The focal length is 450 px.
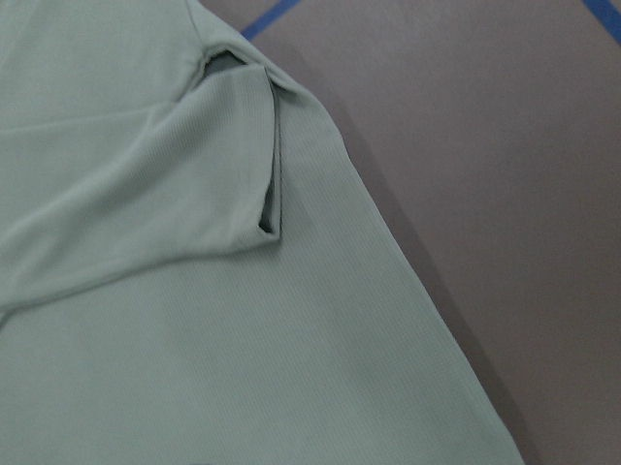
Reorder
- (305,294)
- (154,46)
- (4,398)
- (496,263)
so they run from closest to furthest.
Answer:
(496,263)
(305,294)
(154,46)
(4,398)

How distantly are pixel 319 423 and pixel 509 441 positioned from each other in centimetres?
10.1

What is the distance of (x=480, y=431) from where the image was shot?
233 millimetres

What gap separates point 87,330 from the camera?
1.059 ft

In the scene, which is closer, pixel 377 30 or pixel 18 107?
pixel 377 30

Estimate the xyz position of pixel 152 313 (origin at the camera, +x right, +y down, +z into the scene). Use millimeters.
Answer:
(-108, 56, 306)

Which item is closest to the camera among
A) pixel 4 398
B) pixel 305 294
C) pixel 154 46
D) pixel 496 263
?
pixel 496 263

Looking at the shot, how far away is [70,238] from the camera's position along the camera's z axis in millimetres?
330

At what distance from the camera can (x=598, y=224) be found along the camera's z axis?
0.228 m

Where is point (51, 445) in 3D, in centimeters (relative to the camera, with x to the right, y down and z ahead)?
(-18.9, 15.6, 32.4)

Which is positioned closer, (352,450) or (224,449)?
(352,450)

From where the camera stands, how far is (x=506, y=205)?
0.795 ft

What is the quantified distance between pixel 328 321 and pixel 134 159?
0.176 meters

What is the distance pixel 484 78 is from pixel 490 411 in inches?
7.08

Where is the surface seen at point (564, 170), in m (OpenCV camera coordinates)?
(0.132, -0.032, 0.235)

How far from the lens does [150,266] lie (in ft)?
1.015

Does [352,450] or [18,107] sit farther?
[18,107]

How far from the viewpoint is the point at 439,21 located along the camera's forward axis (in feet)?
0.866

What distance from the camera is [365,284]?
0.259m

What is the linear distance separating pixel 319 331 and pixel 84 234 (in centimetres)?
18.9

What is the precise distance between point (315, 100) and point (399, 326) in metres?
0.144

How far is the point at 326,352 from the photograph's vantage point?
0.263m

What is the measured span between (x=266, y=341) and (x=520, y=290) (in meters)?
0.149
